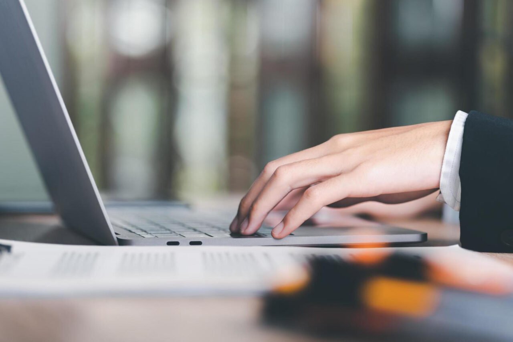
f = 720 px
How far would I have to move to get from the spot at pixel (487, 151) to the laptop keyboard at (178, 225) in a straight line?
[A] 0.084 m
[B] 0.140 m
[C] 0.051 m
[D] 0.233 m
[D] 0.233 m
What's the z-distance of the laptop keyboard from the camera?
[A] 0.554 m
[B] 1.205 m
[A] 0.554 m
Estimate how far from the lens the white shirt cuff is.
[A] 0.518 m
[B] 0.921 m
[A] 0.518 m
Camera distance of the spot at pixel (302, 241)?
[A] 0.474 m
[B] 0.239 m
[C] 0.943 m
[A] 0.474 m
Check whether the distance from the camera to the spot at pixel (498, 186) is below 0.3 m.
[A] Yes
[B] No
[B] No
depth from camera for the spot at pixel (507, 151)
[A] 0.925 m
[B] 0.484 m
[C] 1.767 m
[B] 0.484 m
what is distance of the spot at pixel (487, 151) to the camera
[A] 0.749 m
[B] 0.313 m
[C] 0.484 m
[C] 0.484 m
